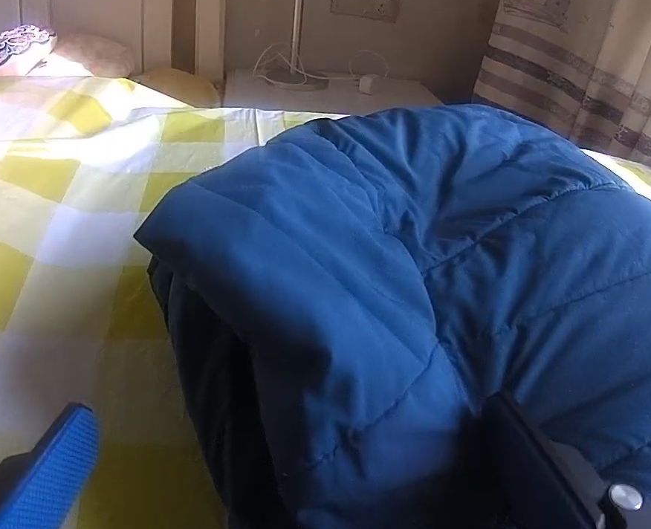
The camera's distance to pixel (349, 369) comes out to 9.6 cm.
The camera is separated from pixel (368, 108) by 93.4 cm.
The depth at pixel (546, 365) is 11.6 cm.
The depth at pixel (473, 478) is 9.9 cm.
From pixel (368, 108) to pixel (473, 478) it is 92.0 cm.
The distance from pixel (349, 369) to pixel (546, 365) is 6.1 cm.
